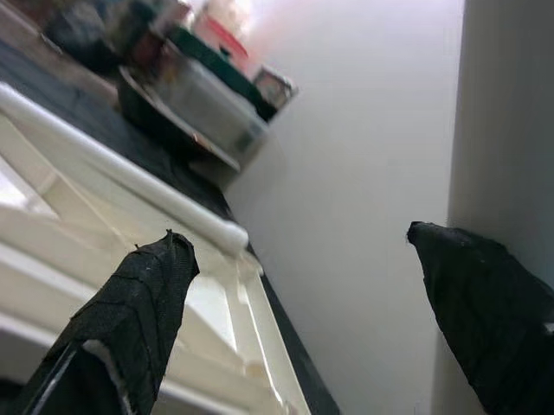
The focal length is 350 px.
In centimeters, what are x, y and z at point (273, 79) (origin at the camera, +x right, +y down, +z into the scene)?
(-2.6, -39.0, 105.9)

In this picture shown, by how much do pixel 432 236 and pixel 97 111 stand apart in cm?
86.6

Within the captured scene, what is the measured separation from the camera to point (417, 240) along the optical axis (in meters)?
0.100

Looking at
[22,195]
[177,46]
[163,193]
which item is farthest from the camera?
[177,46]

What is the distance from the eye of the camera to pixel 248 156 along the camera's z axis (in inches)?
39.52

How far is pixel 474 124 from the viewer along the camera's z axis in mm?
84

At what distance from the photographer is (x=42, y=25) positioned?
94.8cm

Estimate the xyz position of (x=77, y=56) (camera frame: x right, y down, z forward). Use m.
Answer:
(-0.593, -0.445, 1.014)

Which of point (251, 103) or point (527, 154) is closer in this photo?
point (527, 154)

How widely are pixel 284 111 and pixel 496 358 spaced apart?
97.7 cm

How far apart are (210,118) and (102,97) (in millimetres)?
364

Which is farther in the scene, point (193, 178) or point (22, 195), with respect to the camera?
point (193, 178)

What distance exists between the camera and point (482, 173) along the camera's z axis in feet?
0.280

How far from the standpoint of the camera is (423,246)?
9.6 cm

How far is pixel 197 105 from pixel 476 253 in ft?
2.943

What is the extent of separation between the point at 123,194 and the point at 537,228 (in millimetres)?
469

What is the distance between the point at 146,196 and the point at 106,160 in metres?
0.070

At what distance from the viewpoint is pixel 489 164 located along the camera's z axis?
84 mm

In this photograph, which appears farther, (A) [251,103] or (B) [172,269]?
(A) [251,103]

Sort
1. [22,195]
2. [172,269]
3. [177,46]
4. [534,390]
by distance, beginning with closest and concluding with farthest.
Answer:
[534,390] → [172,269] → [22,195] → [177,46]

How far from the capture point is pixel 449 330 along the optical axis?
84 millimetres

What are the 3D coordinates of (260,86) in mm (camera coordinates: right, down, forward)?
(-67, -381, 1088)

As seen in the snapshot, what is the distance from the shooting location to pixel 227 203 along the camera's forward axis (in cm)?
95.9
